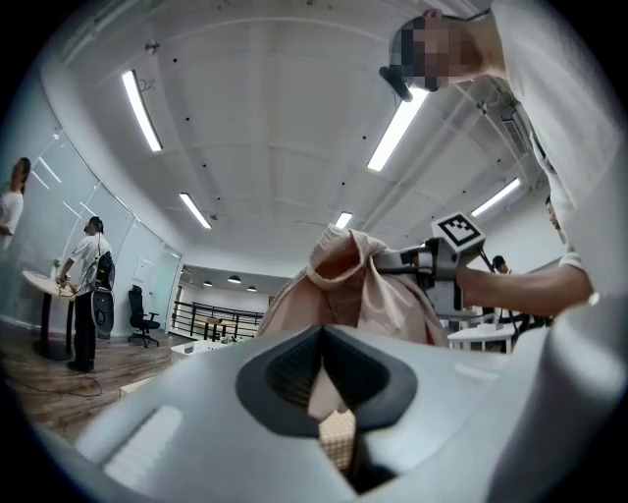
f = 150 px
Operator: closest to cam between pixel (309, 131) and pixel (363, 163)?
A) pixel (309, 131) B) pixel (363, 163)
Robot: A
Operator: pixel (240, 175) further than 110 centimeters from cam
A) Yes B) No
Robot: A
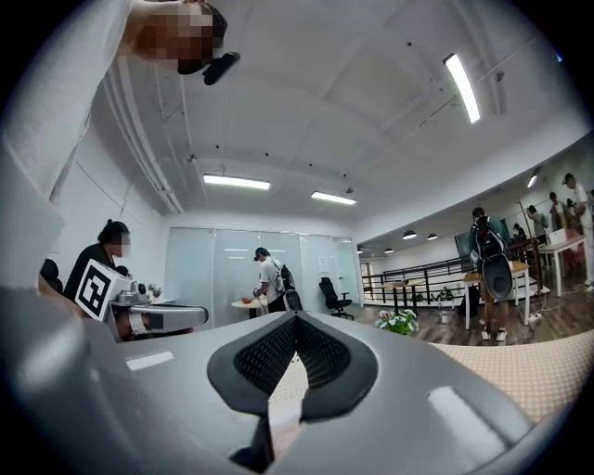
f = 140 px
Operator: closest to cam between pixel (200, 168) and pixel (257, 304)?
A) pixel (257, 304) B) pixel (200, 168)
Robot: A
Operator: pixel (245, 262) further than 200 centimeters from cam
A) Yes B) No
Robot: A
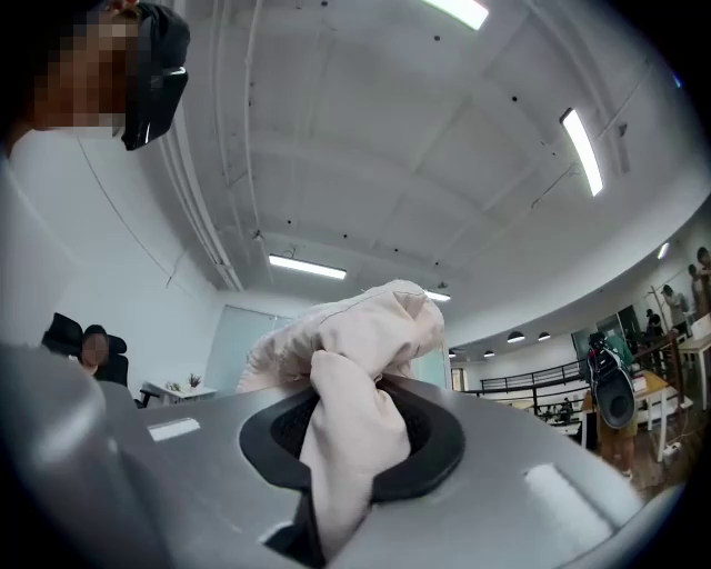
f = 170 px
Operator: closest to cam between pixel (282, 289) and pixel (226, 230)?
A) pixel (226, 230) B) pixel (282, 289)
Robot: A
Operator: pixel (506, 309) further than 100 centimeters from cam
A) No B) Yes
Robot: B
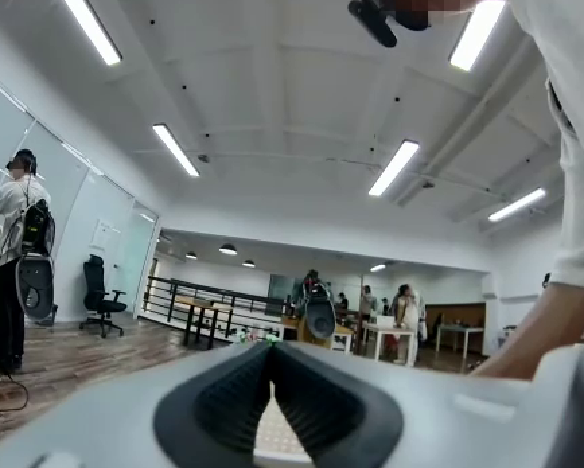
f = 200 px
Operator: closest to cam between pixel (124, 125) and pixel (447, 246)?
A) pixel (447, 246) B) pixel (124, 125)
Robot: B
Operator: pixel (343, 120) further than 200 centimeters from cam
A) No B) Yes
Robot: B
